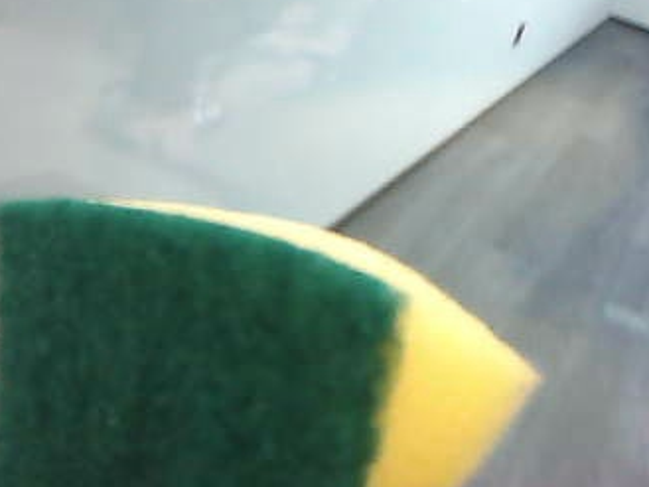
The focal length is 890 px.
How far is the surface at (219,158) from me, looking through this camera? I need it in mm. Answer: 1494 millimetres
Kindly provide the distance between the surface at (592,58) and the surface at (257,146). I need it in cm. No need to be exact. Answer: 383 centimetres
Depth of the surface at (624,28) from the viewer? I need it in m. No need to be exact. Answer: 5.96 metres
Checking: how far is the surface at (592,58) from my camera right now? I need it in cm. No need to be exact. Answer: 499 centimetres
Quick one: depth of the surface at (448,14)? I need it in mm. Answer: 2471 millimetres
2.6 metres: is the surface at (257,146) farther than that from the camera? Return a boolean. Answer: false
